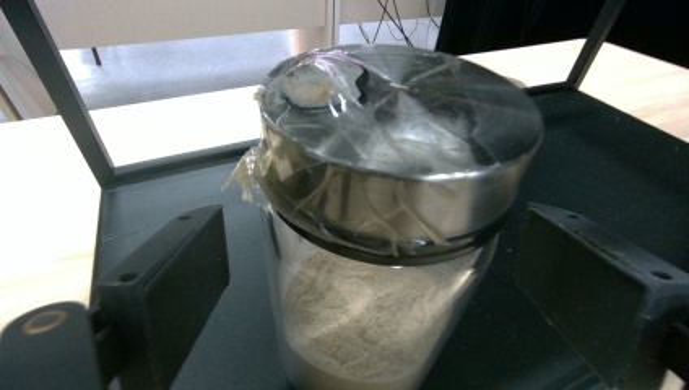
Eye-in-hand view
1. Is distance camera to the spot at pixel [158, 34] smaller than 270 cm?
yes
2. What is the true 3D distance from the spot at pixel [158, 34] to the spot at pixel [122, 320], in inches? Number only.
66.3
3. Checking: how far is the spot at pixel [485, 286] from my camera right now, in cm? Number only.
17.0
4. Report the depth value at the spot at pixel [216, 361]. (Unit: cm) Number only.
14.0
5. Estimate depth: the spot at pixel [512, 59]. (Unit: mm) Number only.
427
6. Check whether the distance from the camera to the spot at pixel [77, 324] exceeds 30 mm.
yes
